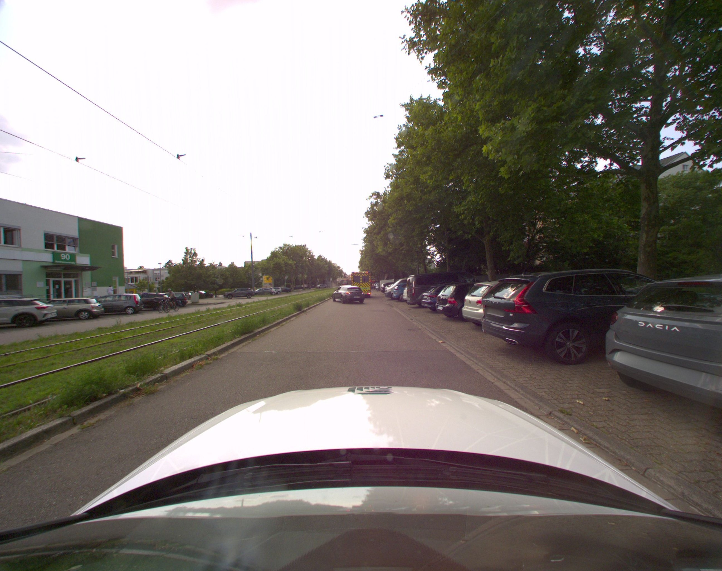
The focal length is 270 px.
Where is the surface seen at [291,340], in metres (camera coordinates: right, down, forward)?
(-2.05, 1.54, 7.42)

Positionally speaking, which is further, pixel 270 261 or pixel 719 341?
pixel 270 261

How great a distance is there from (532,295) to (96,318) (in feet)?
83.4

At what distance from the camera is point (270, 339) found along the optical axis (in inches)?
301

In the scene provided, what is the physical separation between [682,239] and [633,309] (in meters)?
17.3

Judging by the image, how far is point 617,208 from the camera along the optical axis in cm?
1355

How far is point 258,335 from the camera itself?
8.18 m

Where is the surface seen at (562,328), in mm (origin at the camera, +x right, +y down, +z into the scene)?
(3467, 777, 4776)

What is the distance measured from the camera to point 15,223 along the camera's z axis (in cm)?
2287

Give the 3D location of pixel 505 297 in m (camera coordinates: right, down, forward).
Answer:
(2.67, 0.26, 5.18)

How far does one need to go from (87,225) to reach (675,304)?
140ft

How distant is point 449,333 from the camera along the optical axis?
8.12m

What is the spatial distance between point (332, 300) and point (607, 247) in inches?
1058

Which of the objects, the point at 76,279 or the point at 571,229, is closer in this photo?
the point at 571,229

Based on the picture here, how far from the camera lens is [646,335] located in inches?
118

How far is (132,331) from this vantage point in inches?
386

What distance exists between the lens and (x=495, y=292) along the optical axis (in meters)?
6.04

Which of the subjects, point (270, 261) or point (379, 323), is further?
point (270, 261)

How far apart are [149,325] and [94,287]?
2790 cm

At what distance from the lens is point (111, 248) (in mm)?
31798

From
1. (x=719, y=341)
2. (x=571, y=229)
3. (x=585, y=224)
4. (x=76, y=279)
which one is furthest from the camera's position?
(x=76, y=279)

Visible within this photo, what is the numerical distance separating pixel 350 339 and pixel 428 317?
5.13 m

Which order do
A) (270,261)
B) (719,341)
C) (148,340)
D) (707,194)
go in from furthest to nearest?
(270,261) → (707,194) → (148,340) → (719,341)
